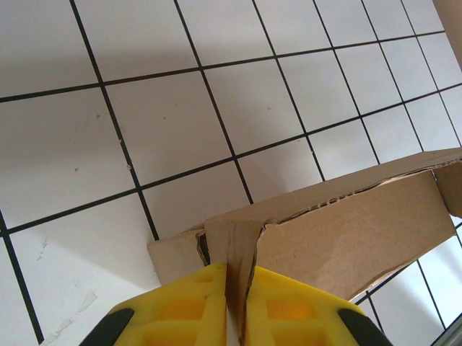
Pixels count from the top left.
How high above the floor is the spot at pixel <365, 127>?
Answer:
0.0 centimeters
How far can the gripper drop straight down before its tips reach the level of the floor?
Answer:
16.9 centimeters
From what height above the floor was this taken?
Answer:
25.9 centimeters
